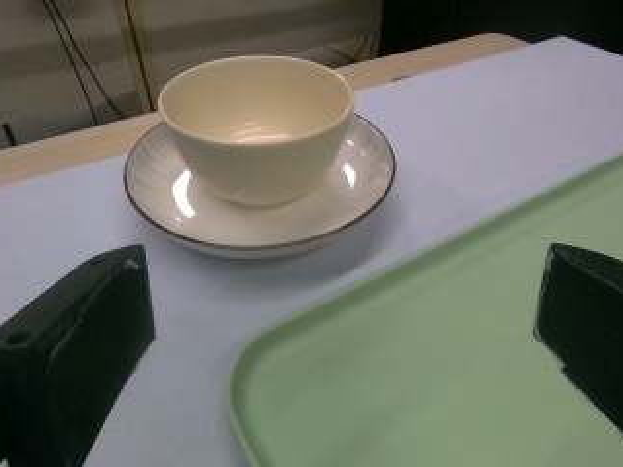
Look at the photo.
Please tell me the depth of the bowl at x=259, y=127 as seen from the camera. (Unit: mm)
Approx. 331 mm.
Of the two, point x=69, y=285 and point x=281, y=164, which one is farther back?
Point x=281, y=164.
Need to know if point x=205, y=380 is further from the camera than point x=117, y=133.
No.
